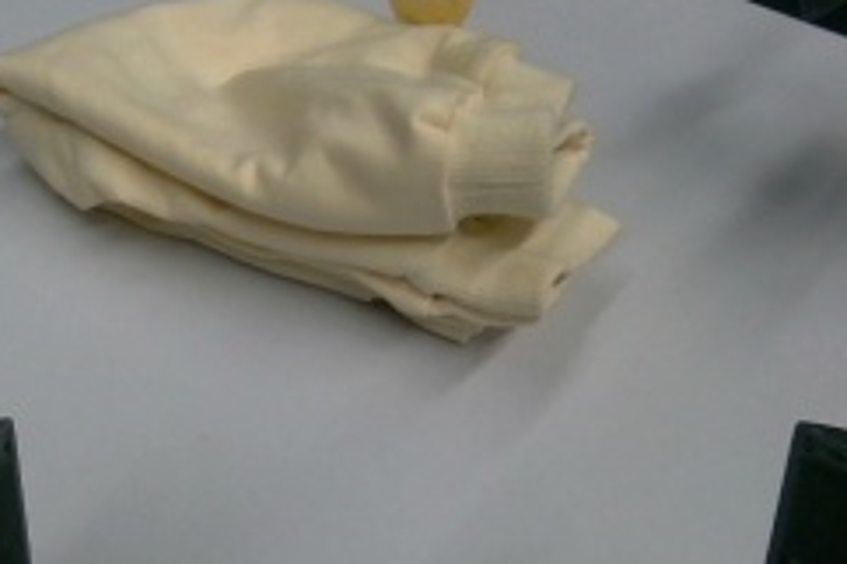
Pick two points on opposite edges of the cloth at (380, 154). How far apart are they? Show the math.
Physical size ≈ 20.7 cm
Edges: (49, 38), (610, 236)
Apparent size = sqrt((610 - 49)^2 + (236 - 38)^2) = 595 px
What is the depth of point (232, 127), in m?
0.257
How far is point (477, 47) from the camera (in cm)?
27.2
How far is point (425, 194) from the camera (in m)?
0.206
